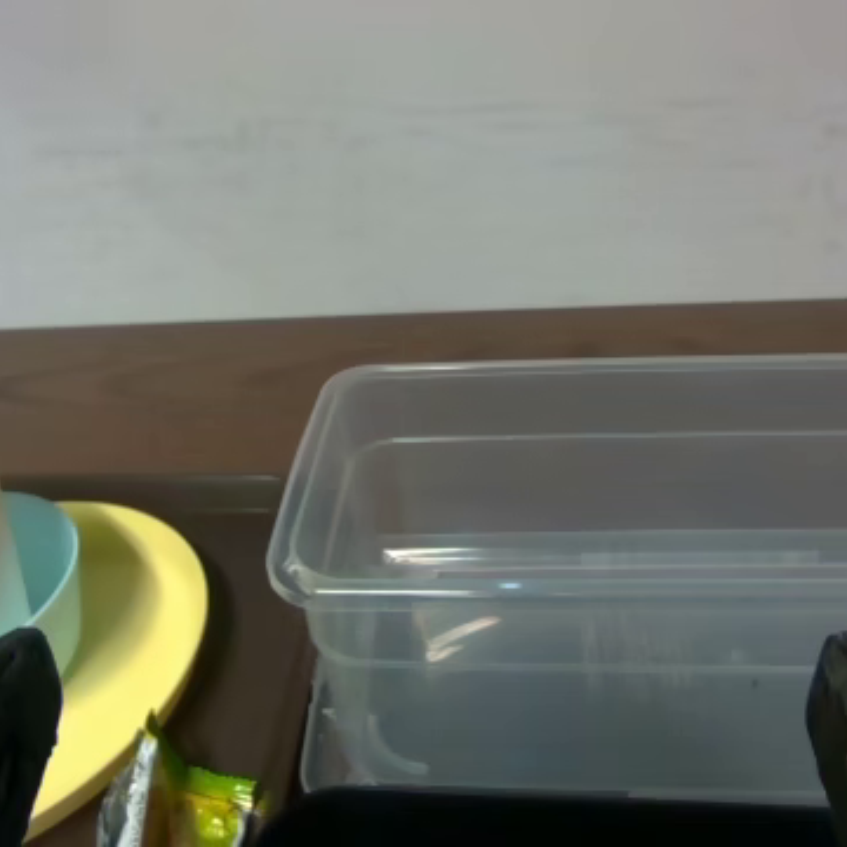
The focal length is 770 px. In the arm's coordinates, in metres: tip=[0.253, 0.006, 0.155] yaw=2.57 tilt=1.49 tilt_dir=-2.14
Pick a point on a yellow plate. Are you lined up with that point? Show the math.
Yellow plate: pixel (139, 565)
Where the gripper would land if it went straight down: below the picture
Gap right in the picture ≈ -0.145 m
Gap up in the picture ≈ 0.205 m
Picture right, in the arm's axes = (cos(yaw), sin(yaw)) = (cos(2.57), sin(2.57)) = (-0.841, 0.541)
Picture up, in the arm's axes = (-sin(yaw), cos(yaw)) = (-0.541, -0.841)
Move = gap right × picture right + gap up × picture up = -0.145 × (-0.841, 0.541) + 0.205 × (-0.541, -0.841) = (0.011, -0.251) m
Target = tip + move = (0.253, 0.006) + (0.011, -0.251) = (0.264, -0.245) m
Distance to move = √(0.011² + (-0.251)²) = 0.251 m
Lined up (within 0.02 m)? 0.251 ≥ 0.02, so no
